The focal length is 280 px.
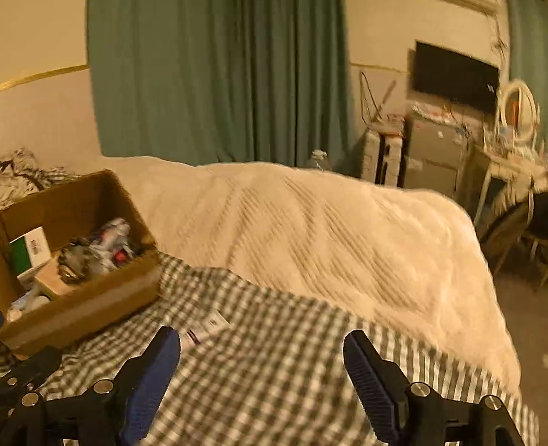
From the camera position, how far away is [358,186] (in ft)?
2.083

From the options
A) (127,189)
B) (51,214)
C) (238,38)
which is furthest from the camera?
(238,38)

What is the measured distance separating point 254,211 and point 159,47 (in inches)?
55.94

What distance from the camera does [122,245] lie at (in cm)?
36.4

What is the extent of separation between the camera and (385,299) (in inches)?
15.86

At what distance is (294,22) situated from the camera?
193.4 centimetres

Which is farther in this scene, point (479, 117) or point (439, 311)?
point (479, 117)

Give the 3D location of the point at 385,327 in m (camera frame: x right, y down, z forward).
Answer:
(0.160, 0.143, 0.351)

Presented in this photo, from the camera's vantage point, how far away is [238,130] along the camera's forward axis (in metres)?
2.403

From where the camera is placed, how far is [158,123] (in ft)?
4.889

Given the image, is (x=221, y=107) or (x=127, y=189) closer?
(x=127, y=189)

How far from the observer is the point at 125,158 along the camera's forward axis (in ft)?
3.244

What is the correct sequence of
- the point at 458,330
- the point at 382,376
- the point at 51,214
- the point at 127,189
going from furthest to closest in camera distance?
the point at 127,189
the point at 51,214
the point at 458,330
the point at 382,376

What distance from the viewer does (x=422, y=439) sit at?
48 mm

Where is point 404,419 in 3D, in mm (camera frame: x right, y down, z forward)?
(40, 56, 60)

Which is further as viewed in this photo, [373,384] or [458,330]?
[458,330]

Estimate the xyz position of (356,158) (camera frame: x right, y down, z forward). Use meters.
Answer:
(0.686, -0.550, 2.220)

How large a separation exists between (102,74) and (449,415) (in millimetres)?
1498

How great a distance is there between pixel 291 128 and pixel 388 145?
0.963 meters

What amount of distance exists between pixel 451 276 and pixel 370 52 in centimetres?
208.3

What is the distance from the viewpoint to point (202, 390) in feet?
0.876

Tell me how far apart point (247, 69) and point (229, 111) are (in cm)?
49.9

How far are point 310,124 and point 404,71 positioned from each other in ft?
3.140
